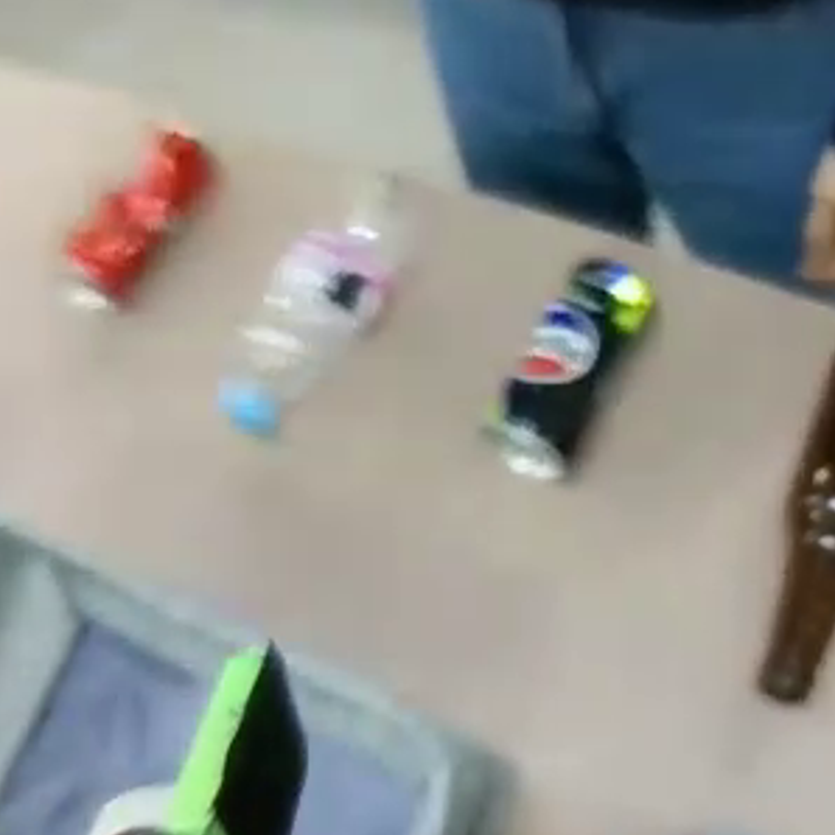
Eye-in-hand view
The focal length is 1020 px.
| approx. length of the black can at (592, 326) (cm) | 12 |
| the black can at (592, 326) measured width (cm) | 4 |
